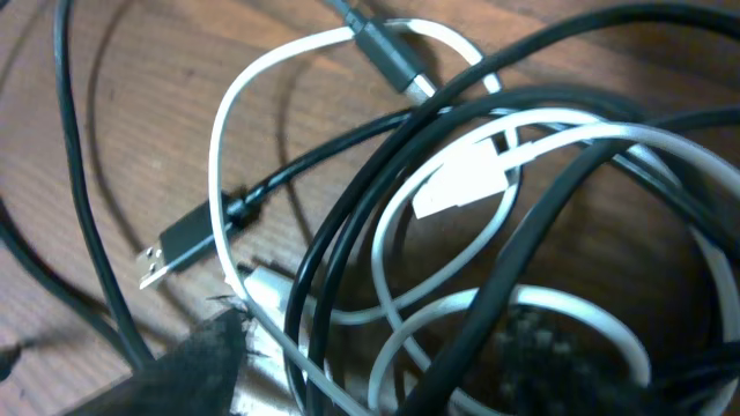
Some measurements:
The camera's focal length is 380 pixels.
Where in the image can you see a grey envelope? I can't tell, because I don't see any grey envelope.
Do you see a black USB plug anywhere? yep
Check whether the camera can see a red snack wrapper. nope
